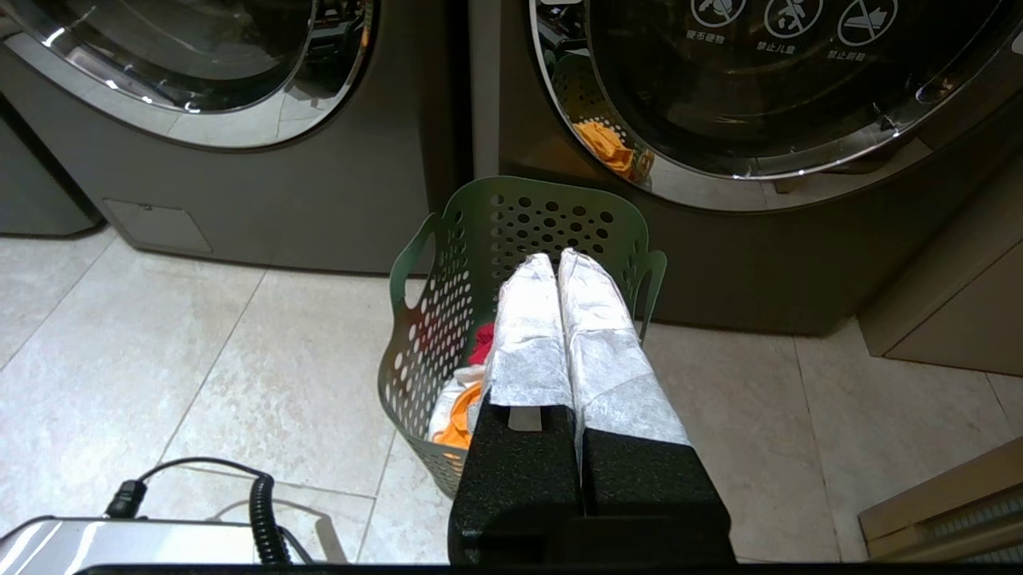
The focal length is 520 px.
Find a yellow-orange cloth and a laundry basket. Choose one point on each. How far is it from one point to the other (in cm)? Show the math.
Yellow-orange cloth: at (598, 134), depth ~ 65.8 cm
Laundry basket: at (513, 218), depth ~ 77.8 cm
Gap across the image ~ 14.2 cm
Depth gap = 77.8 - 65.8 = 12.0 cm
Total distance = sqrt(gap across the image**2 + depth gap**2) = sqrt(14.2**2 + 12.0**2) = 18.6 cm
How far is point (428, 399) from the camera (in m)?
0.726
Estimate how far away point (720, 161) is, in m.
0.667
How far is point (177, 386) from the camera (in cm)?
83.6
